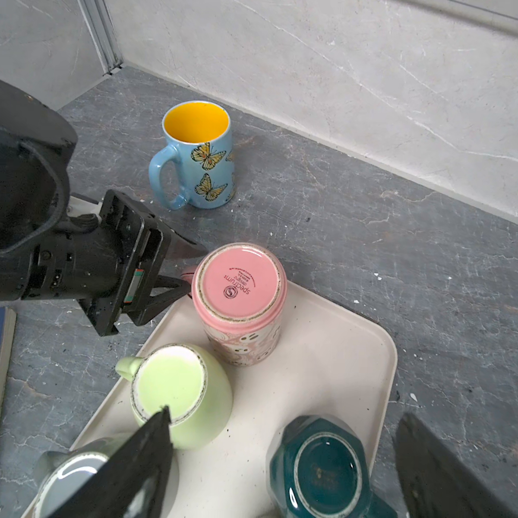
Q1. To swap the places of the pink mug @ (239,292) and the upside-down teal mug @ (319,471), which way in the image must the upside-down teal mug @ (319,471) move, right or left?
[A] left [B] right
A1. A

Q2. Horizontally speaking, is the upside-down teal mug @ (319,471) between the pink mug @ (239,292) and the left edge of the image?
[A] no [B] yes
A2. A

